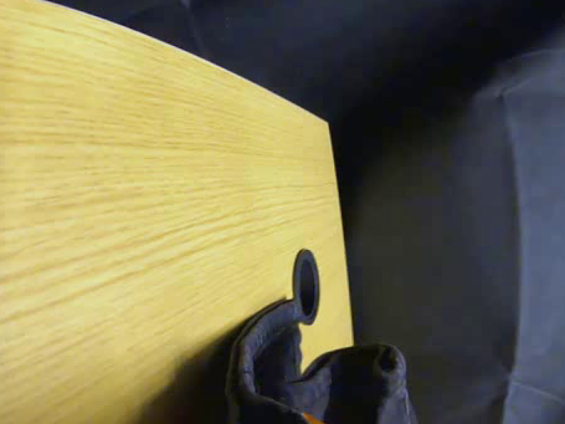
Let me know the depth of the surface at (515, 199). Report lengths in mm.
approx. 330 mm
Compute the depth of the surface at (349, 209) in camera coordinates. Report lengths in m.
approx. 0.400 m
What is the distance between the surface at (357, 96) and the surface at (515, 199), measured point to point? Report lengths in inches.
approx. 7.9 in
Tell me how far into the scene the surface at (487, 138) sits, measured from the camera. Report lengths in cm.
approx. 33.8 cm
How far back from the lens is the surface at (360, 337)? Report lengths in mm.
approx. 397 mm
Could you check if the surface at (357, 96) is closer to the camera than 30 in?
yes
